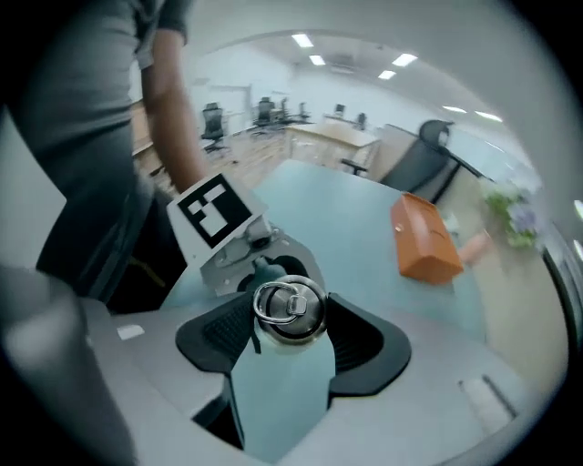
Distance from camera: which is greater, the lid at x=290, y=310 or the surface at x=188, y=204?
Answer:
The surface at x=188, y=204
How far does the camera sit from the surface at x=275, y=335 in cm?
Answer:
8.2 cm
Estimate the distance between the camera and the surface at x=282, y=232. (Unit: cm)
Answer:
16.8 cm
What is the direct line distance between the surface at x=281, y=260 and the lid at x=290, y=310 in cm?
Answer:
8.9 cm
